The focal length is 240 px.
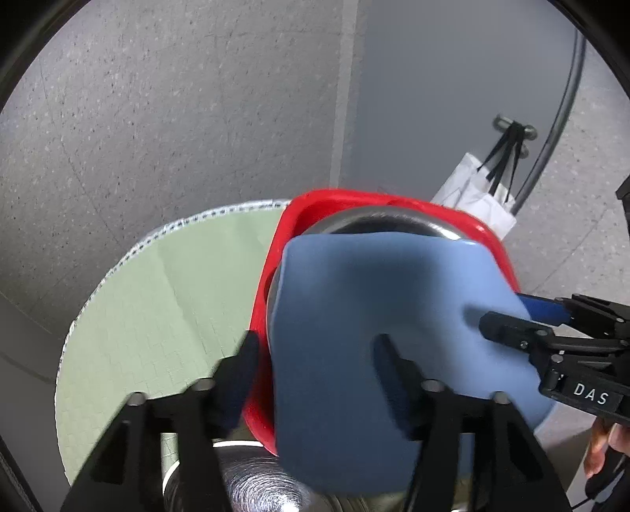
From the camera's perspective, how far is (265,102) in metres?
0.566

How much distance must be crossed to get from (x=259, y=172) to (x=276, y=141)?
12.0 cm

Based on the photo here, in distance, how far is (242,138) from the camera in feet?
2.023

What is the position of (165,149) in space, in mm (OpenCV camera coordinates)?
(-381, -307, 477)

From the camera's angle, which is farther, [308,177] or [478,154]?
[308,177]

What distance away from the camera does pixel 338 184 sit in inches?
41.88

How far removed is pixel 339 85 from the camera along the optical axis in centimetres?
65.9

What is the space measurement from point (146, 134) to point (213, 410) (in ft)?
2.057

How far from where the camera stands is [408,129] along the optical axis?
68.3 centimetres

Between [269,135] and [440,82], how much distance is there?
553 mm

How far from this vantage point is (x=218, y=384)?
0.240 feet

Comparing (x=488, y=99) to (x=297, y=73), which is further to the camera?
(x=297, y=73)

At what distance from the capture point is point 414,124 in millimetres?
649

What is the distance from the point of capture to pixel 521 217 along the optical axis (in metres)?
0.490

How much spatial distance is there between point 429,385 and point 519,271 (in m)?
0.652

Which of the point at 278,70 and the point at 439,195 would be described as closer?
the point at 278,70

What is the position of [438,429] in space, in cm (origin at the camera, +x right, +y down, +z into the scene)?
(3.5, 4.5, 5.1)
